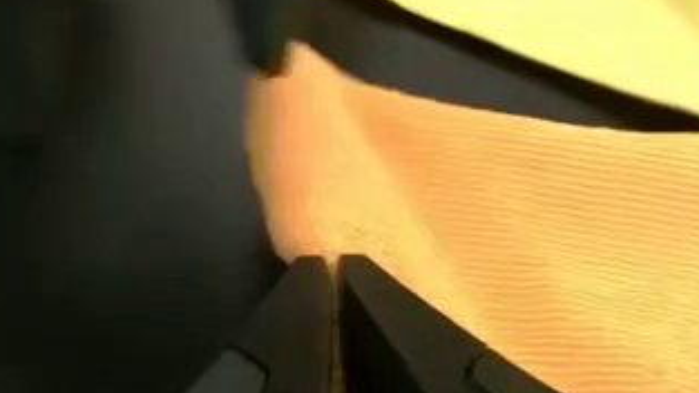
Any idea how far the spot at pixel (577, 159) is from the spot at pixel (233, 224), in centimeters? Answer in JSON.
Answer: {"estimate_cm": 9.6}
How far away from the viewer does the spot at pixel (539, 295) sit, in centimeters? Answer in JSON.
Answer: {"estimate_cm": 18.0}
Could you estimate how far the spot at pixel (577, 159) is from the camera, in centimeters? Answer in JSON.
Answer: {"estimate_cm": 20.5}
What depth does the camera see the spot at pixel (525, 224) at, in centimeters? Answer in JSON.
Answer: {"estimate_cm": 19.2}
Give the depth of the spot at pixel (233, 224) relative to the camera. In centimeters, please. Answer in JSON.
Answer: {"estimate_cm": 20.3}
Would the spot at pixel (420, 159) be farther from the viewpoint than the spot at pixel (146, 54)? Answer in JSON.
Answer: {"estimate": false}
